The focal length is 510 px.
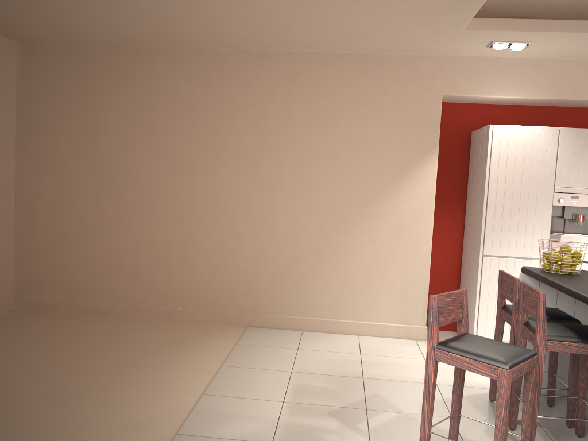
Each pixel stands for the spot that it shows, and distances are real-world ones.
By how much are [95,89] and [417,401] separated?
4564 mm

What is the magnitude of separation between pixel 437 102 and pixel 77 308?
456 centimetres

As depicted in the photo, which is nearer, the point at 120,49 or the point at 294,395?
the point at 294,395

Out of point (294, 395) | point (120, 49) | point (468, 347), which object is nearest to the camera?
point (468, 347)

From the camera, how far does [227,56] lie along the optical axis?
5466 mm

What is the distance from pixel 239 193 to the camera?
555 cm

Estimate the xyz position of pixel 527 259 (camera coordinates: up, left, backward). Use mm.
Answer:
(-416, -2301, -5008)

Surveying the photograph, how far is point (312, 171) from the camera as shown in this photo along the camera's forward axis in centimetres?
546

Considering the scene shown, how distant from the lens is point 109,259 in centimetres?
574

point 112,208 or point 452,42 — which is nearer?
point 452,42

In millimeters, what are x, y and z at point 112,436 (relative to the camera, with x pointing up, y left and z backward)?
(-1357, 1125, -3152)

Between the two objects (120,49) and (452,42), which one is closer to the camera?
(452,42)

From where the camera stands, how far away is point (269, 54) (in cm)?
542

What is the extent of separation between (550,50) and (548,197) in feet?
4.66

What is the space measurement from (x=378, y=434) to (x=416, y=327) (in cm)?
225

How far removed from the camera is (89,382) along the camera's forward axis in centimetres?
394

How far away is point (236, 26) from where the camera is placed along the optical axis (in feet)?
15.3

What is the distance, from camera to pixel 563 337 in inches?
121

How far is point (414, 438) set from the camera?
10.8ft

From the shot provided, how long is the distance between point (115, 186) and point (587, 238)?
4.91m

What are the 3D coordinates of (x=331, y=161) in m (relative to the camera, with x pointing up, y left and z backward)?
(0.60, -0.40, -5.43)

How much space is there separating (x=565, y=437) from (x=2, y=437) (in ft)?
11.8

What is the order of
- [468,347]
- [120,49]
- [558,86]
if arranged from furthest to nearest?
[120,49] > [558,86] > [468,347]
